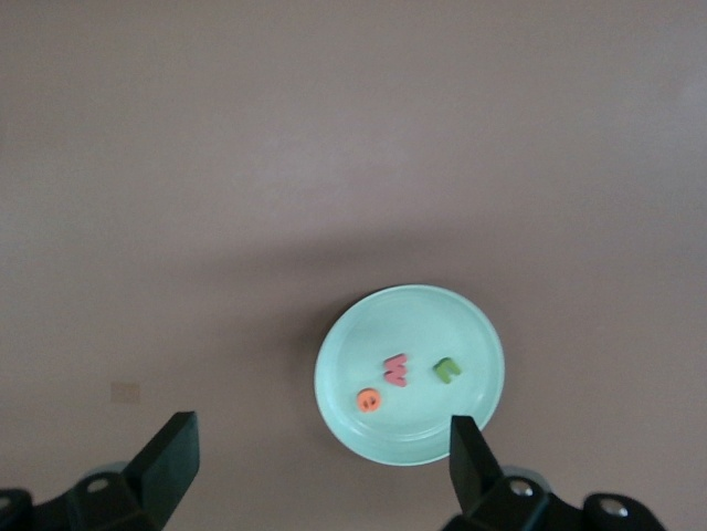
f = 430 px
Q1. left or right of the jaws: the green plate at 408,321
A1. right

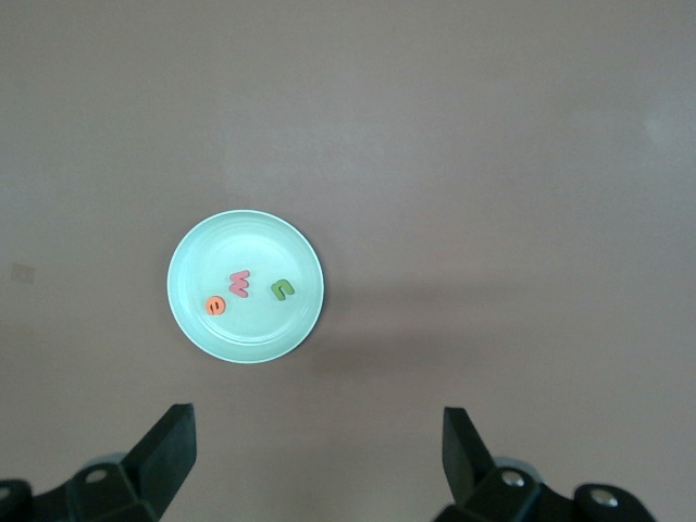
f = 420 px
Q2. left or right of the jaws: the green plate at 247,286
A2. left

